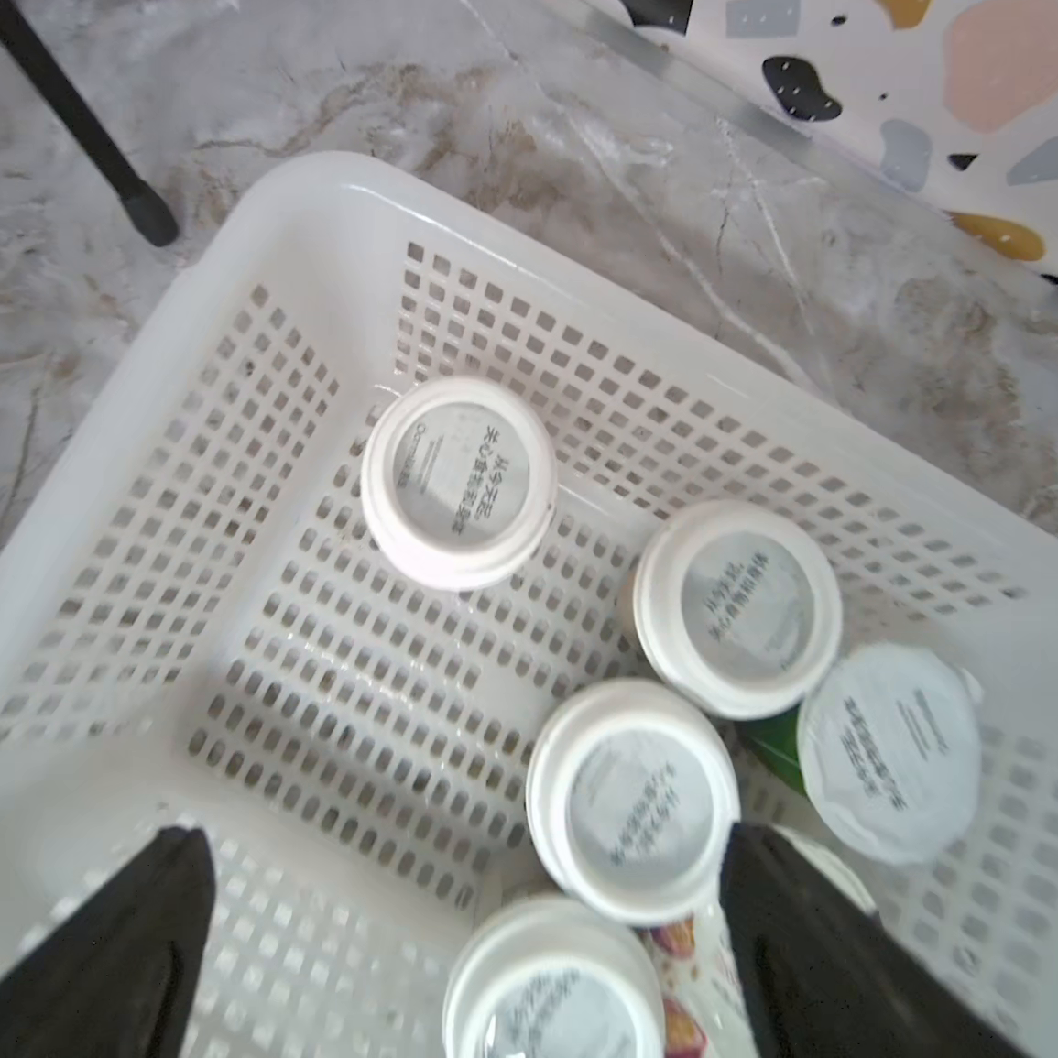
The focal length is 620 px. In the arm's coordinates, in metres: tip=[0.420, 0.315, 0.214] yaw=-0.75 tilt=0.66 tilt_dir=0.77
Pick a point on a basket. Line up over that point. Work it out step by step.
Basket: pixel (307, 199)
Going straight down, the gripper lands at: (456, 713)
Offset right in the image ≈ -0.054 m
Offset up in the image ≈ 0.163 m
Image right, in the arm's axes = (cos(yaw), sin(yaw)) = (cos(-0.75), sin(-0.75)) = (0.732, -0.682)
Image up, in the arm's axes = (-sin(yaw), cos(yaw)) = (0.682, 0.732)
Move = offset right × image right + offset up × image up = -0.054 × (0.732, -0.682) + 0.163 × (0.682, 0.732) = (0.072, 0.156) m
Goal = tip + move = (0.420, 0.315) + (0.072, 0.156) = (0.492, 0.471) m
Length of the move = √(0.072² + 0.156²) = 0.172 m
Lined up before moving (within 0.02 m)? 0.172 ≥ 0.02, so no
